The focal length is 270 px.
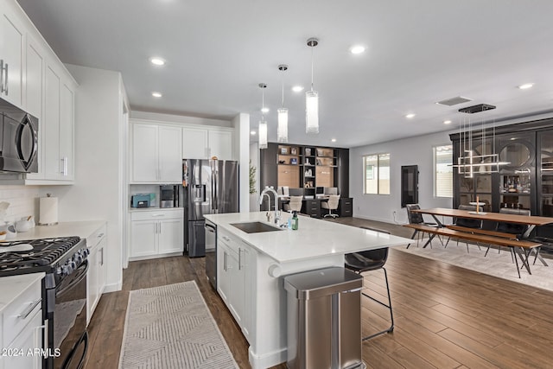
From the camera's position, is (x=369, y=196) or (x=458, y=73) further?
(x=369, y=196)

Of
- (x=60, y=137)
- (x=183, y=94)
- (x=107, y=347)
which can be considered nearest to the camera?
(x=107, y=347)

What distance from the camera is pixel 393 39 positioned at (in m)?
2.57

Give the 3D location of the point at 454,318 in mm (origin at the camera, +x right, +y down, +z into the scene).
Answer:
(1740, 1312, 2637)

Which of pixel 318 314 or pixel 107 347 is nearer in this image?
pixel 318 314

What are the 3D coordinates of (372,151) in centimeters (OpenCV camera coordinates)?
(343, -117, 959)

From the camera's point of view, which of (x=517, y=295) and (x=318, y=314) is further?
(x=517, y=295)

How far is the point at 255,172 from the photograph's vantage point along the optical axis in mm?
9117

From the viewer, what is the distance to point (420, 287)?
3.43 m

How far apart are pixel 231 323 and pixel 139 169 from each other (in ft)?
11.0

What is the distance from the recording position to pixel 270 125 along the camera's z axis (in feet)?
21.5

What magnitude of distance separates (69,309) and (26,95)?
152 centimetres

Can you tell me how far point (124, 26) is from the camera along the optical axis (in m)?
2.39

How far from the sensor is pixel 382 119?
5902mm

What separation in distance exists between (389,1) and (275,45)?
1.10m

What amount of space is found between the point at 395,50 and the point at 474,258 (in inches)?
155

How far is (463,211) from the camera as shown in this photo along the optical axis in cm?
562

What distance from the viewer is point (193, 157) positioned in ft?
16.7

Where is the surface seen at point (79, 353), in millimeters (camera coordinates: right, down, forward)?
(-1354, 1155, 1845)

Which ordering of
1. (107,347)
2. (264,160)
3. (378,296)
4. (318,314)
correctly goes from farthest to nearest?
(264,160), (378,296), (107,347), (318,314)

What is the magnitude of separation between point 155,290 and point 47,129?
6.93ft

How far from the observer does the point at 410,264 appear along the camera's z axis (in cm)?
439

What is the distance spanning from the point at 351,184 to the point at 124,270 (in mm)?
8509
